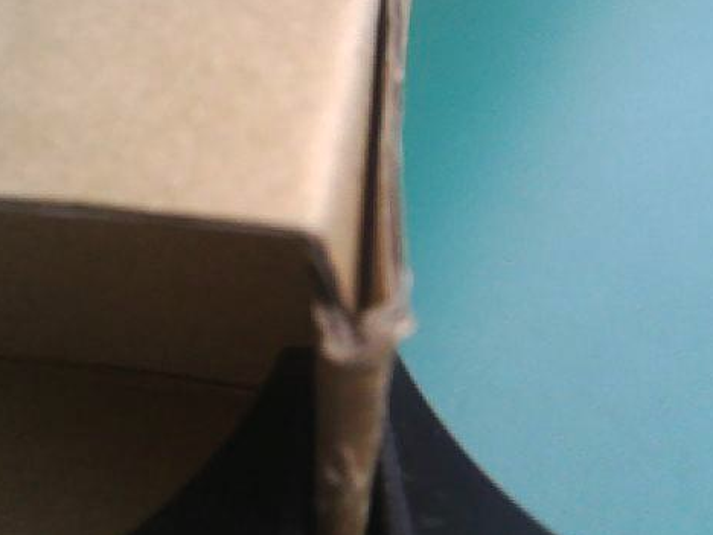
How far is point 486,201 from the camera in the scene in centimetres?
33.8

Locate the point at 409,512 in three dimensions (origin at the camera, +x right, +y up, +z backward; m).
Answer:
(0.005, -0.024, -0.077)

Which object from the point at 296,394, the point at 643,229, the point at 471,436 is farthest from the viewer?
the point at 643,229

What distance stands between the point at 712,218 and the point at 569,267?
0.251 ft

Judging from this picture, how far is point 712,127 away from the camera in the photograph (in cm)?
37.9

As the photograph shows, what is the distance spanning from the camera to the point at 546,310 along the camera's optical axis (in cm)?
30.9

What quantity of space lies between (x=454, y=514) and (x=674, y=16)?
1.399ft

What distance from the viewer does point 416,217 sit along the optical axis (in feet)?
1.080

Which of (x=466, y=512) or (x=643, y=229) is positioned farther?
(x=643, y=229)

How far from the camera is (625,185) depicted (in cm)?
35.2

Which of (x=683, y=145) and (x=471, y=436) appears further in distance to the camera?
(x=683, y=145)

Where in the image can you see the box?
[119, 40]

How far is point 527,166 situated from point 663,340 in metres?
0.097

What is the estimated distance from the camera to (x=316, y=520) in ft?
0.293

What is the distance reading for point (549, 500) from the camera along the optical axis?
26.6 centimetres

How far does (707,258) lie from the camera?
1.089 ft

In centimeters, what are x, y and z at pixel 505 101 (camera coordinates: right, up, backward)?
(7.5, 8.4, -37.7)

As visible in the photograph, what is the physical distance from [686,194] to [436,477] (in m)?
0.308
